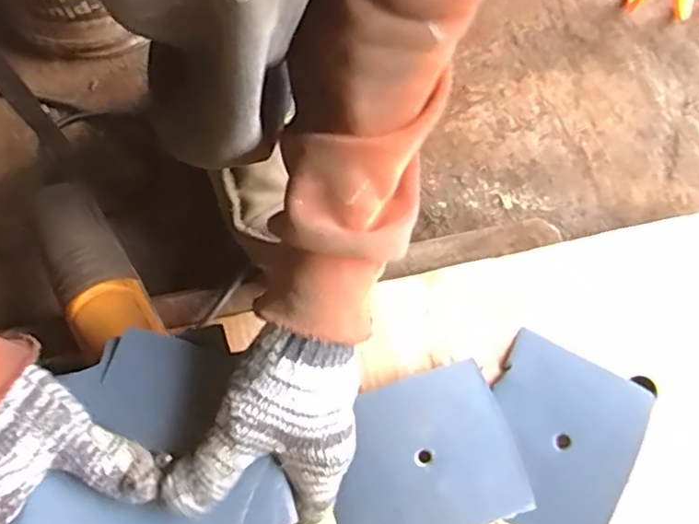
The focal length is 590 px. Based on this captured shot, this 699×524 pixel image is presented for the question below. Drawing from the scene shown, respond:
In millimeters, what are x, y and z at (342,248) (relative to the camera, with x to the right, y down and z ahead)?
(-4, -7, 313)

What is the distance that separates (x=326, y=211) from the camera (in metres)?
0.311

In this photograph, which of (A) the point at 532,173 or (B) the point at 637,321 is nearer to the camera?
(B) the point at 637,321

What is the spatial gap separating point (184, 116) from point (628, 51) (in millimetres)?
454

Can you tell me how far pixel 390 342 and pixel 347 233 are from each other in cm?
17.9

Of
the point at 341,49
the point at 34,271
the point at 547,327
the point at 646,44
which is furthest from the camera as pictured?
the point at 646,44

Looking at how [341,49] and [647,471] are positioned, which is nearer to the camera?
[341,49]

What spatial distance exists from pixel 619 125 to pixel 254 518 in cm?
48.2

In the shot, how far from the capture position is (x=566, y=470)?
0.437 m

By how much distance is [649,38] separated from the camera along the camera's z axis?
60.0cm

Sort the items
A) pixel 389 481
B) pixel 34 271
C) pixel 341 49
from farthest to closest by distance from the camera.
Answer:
pixel 34 271
pixel 389 481
pixel 341 49

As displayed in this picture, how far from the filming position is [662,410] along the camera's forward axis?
1.519ft

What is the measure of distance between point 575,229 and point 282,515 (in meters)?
0.362

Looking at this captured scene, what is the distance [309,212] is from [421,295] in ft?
0.658

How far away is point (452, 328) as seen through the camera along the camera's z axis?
0.475 metres

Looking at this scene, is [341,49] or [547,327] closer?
[341,49]

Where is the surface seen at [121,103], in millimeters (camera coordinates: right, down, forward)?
(-224, -155, 582)

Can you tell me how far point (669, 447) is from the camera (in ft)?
1.492

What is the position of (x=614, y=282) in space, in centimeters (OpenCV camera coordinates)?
(22.2, 1.7, 49.6)

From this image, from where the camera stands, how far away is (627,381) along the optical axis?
46.0 centimetres

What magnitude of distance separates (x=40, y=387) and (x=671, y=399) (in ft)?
1.485

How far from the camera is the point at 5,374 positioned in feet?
1.090

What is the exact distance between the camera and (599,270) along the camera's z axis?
1.639 ft
